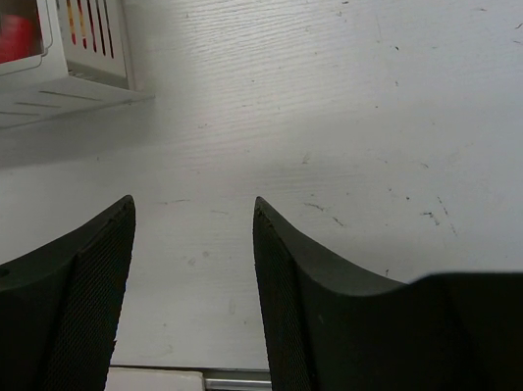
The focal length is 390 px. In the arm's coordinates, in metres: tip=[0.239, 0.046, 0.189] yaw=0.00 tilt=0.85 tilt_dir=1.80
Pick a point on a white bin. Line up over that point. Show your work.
White bin: at (86, 18)
Spot straight below the gripper: (256, 168)
Error right in the image ≈ -0.105 m
Error up in the image ≈ 0.106 m
Image right, in the arm's axes = (cos(yaw), sin(yaw)) = (cos(0.00), sin(0.00)) = (1.000, 0.000)
Image up, in the arm's axes = (-sin(yaw), cos(yaw)) = (0.000, 1.000)
Move = error right × image right + error up × image up = -0.105 × (1.000, 0.000) + 0.106 × (0.000, 1.000) = (-0.105, 0.106) m
New position = tip + move = (0.239, 0.046) + (-0.105, 0.106) = (0.134, 0.152) m
Distance to move = √((-0.105)² + 0.106²) = 0.149 m
Already lined up (within 0.02 m)? 0.149 ≥ 0.02, so no
